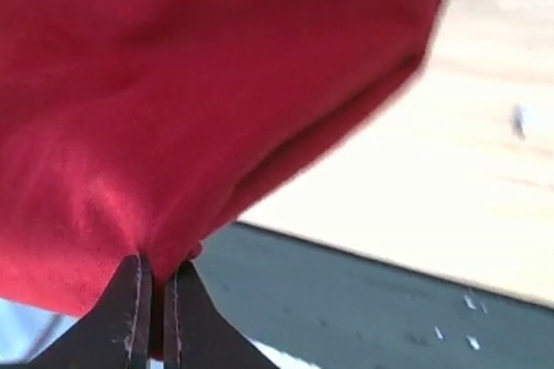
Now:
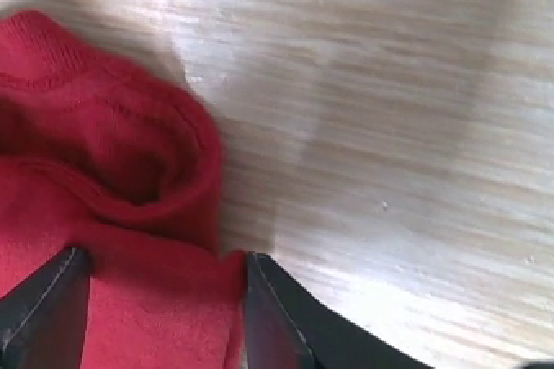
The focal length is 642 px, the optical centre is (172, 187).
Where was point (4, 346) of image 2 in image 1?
on the gripper
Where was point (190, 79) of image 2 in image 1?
out of view
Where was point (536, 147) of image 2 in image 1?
out of view
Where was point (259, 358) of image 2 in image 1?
on the gripper
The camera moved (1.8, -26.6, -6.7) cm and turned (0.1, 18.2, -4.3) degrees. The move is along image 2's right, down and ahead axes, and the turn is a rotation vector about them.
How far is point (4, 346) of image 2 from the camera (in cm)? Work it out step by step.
In image 1: it moves with the camera, so can't triangulate
Depth ≈ 8.8 cm
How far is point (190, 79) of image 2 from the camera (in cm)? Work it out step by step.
In image 1: out of view, so can't triangulate
Depth ≈ 14.6 cm
